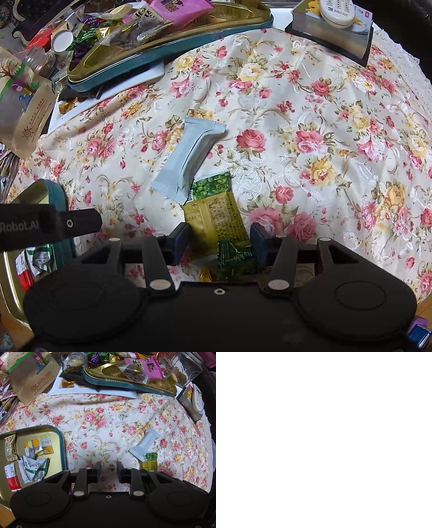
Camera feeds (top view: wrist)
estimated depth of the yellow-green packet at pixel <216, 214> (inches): 6.4
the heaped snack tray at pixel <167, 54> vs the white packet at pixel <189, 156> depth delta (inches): 1.5
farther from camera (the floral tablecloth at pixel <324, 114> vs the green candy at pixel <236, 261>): floral tablecloth
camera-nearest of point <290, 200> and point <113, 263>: point <113, 263>
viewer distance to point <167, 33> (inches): 7.7
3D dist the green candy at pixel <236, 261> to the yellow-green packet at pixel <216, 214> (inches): 1.6
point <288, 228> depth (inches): 6.3
